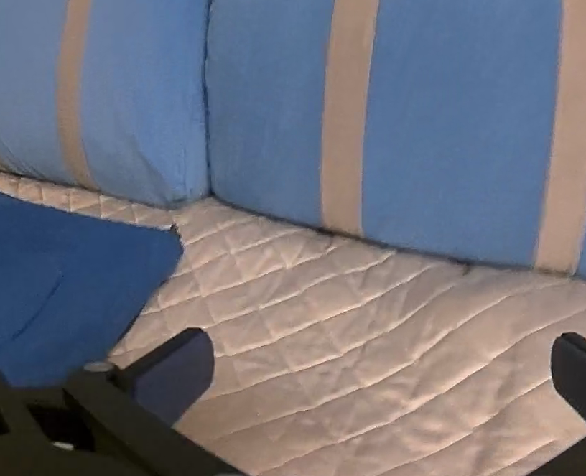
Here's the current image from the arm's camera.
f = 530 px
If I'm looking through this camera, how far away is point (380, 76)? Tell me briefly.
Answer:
46.3 centimetres.
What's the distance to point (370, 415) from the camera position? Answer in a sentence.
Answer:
It's roughly 40.0 centimetres from the lens.
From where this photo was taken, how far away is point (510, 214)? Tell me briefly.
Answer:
Somewhere near 45.2 centimetres.
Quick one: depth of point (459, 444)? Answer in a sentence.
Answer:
It's about 35.8 centimetres away.
